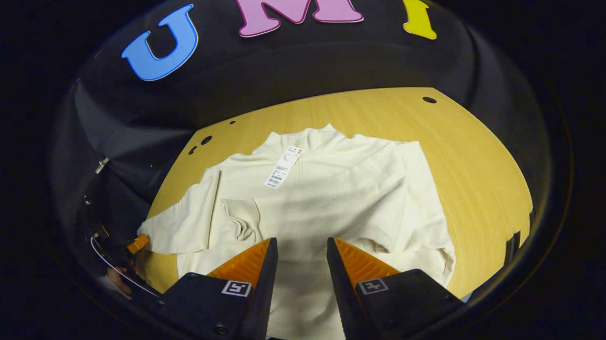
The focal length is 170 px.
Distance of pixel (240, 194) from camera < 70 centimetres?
Yes
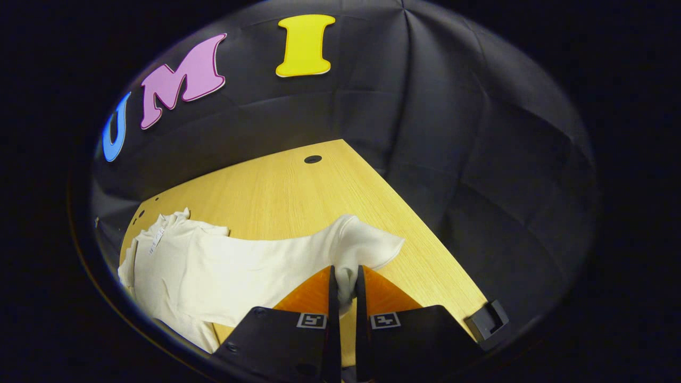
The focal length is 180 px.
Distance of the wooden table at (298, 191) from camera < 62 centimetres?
Yes
